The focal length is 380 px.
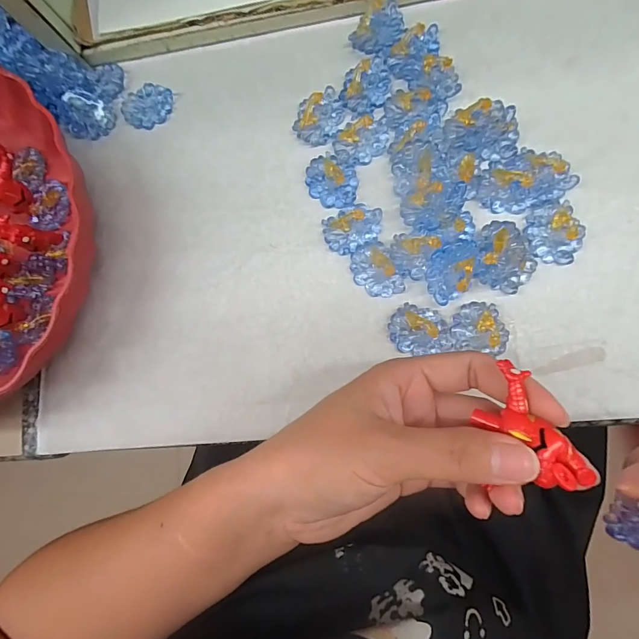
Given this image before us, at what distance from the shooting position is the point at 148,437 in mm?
253

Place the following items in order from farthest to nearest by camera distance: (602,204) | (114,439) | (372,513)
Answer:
(114,439) > (602,204) > (372,513)

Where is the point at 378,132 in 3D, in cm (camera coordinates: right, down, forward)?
(3.8, -12.1, 24.9)

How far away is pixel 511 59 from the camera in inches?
9.54

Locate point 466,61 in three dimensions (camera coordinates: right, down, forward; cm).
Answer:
(9.4, -16.5, 24.6)

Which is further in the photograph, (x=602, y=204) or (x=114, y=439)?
(x=114, y=439)

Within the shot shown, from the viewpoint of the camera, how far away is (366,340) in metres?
0.24

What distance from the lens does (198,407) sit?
0.831 feet

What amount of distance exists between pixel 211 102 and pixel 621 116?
263mm

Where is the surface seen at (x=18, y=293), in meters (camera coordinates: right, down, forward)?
(-0.207, -0.018, 0.265)

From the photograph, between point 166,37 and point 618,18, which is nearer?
point 618,18

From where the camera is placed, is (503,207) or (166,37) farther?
(166,37)

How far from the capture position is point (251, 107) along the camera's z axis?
10.51 inches

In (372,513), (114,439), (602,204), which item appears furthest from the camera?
(114,439)

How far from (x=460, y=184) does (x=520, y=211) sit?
0.145 feet

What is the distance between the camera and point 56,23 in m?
0.25

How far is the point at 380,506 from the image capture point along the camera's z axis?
180mm

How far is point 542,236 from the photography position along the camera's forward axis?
229 mm

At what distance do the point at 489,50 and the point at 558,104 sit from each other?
0.06 metres

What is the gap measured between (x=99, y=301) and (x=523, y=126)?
0.30m

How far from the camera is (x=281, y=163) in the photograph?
26.1 cm

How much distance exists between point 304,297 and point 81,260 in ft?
0.44

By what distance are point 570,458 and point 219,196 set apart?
0.806ft
